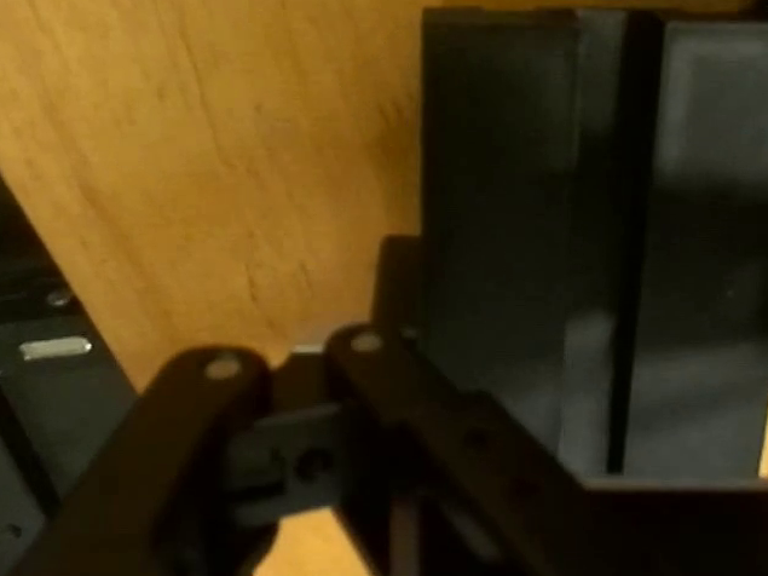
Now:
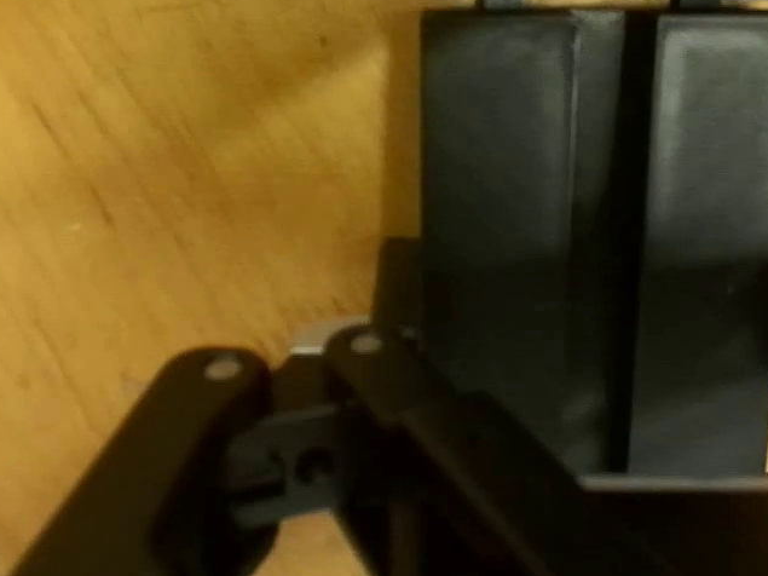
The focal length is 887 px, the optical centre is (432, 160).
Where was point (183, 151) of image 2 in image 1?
out of view
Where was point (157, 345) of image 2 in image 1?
[290, 70]
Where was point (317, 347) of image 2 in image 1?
on the gripper
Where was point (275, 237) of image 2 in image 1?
out of view
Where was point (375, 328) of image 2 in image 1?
on the gripper
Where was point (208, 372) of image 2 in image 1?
on the gripper
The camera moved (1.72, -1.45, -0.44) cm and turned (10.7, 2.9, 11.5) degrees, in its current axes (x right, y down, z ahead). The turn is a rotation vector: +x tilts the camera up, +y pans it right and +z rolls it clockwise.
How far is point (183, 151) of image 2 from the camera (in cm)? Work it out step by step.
Same point in image 1: out of view, so can't triangulate
Depth by eye ≈ 15.6 cm
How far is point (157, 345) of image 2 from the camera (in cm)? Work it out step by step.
Same point in image 1: (290, 70)
Lens distortion: small
Corrected for the turn = (290, 70) rotated by (-10.7, -2.9, -11.5) degrees = (245, 270)
Shift in x = 245 - 157 = 88 px
Pixels from centre = 245 - 432 = -187 px
Depth = (focal length × move right - pixels from centre × move ahead) / shift = (887 × 1.72 - (-187) × (-0.44)) / 88 = (1525.64 - 82.28) / 88 = 1443.36 / 88 = 16.4 cm
